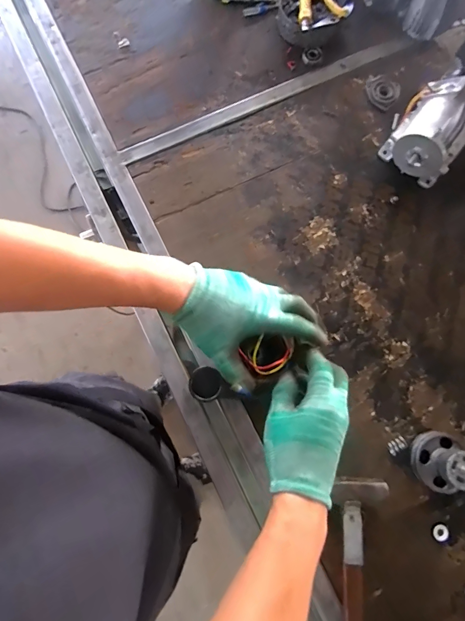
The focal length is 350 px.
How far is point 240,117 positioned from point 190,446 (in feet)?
3.592

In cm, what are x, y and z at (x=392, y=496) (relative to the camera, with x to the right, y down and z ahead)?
(25.8, 30.0, 56.1)

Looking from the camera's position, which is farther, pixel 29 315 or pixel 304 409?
pixel 29 315

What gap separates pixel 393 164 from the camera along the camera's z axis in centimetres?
67.1

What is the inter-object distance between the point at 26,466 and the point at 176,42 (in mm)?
826

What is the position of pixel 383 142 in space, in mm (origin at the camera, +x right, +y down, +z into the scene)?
(297, -331, 684)

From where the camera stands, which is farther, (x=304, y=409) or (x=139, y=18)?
(x=139, y=18)

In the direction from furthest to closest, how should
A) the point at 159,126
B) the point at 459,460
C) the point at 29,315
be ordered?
the point at 29,315
the point at 159,126
the point at 459,460

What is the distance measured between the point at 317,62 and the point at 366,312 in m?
0.532

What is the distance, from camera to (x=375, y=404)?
591 mm

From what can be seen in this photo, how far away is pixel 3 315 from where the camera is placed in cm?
110.1

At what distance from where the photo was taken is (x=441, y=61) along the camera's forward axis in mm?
690

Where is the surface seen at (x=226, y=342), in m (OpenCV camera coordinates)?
(-0.006, 0.035, 0.376)

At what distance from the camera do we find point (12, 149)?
1642 mm

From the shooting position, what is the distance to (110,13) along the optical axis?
2.444 ft

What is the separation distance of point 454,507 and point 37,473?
2.023ft

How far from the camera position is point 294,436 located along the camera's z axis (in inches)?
13.00

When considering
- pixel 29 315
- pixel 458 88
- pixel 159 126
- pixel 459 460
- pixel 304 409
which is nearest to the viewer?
pixel 304 409

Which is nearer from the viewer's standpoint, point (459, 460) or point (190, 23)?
point (459, 460)

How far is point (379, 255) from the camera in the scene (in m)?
0.639

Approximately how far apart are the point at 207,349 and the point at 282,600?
22.3 centimetres

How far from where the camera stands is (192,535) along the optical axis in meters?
0.699

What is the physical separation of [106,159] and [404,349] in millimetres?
649
